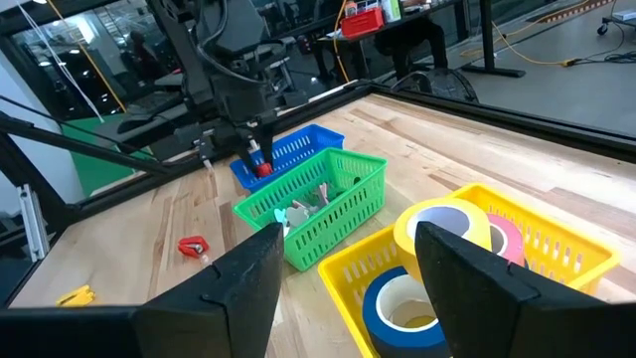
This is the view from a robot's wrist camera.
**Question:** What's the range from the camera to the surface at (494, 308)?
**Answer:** 66 mm

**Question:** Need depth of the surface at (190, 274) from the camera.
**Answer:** 384 mm

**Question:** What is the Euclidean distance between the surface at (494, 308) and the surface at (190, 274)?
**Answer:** 383 mm

